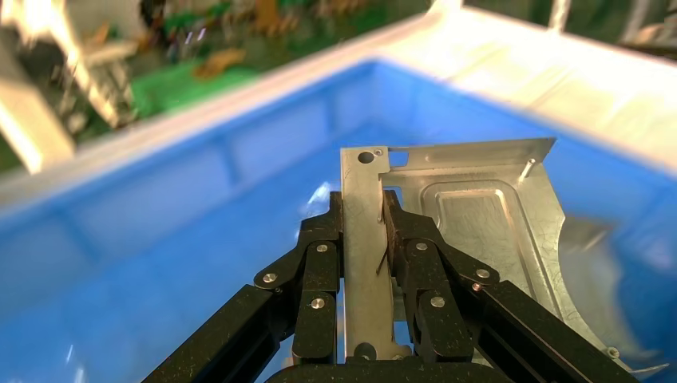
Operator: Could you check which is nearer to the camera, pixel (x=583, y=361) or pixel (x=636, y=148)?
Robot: pixel (x=583, y=361)
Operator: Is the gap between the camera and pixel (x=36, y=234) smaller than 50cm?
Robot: yes
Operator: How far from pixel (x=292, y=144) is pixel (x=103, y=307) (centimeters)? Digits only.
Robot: 21.6
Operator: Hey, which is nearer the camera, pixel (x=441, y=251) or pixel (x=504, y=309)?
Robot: pixel (x=504, y=309)
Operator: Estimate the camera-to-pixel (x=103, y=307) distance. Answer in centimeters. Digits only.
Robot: 26.2
